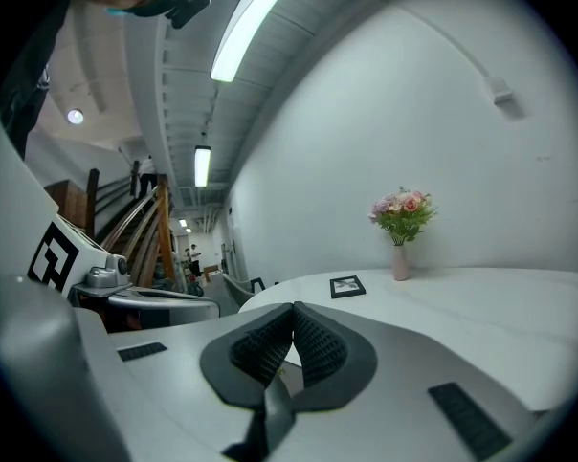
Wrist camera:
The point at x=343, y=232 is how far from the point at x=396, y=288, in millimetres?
452 millimetres.
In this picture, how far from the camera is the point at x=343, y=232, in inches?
32.1 inches.
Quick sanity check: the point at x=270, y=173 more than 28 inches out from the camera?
Yes.
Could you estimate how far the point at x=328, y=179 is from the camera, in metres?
0.850 metres.
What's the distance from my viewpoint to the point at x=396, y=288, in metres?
0.406 metres.
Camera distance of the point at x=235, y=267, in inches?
142.2 inches.
